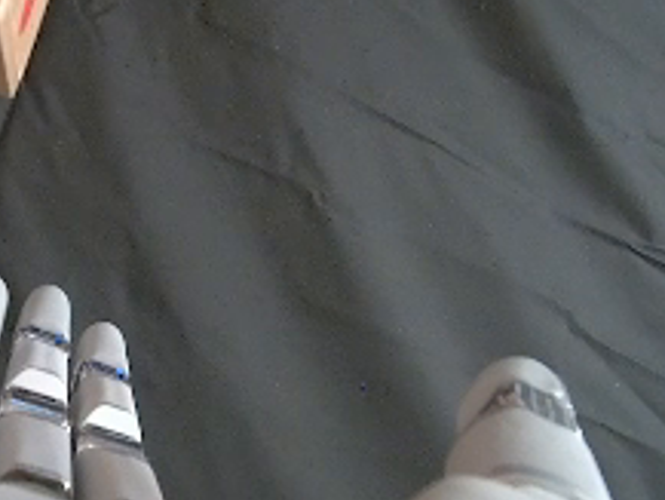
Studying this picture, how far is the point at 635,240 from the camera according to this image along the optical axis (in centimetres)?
80.9

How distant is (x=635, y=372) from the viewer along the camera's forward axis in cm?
80.4

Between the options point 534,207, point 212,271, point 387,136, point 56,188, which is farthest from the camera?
point 534,207

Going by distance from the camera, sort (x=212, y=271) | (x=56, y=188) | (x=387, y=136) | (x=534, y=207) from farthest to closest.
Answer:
1. (x=534, y=207)
2. (x=387, y=136)
3. (x=212, y=271)
4. (x=56, y=188)

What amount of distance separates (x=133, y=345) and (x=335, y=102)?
0.923 ft

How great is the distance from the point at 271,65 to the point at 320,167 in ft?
0.318

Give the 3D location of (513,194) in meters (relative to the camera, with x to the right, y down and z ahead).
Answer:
(0.160, -0.046, 0.754)

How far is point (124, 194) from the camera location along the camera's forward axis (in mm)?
587

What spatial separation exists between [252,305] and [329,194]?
0.394 ft

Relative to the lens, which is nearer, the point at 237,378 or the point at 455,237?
the point at 237,378

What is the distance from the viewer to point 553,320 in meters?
0.766

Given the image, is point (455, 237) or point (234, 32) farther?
point (455, 237)

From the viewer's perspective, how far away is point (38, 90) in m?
0.559

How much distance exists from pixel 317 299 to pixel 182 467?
0.630 feet

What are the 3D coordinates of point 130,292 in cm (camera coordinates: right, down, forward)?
(-17.8, 3.4, 58.4)

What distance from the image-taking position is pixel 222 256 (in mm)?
624

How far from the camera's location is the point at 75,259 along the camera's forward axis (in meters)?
0.564

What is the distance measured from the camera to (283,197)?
653 mm

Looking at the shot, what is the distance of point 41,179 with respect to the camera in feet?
1.821

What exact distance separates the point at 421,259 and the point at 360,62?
0.180 m

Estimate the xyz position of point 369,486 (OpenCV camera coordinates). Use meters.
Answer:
(0.031, 0.209, 0.676)

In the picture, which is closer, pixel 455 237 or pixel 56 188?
pixel 56 188

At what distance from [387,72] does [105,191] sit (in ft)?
0.947
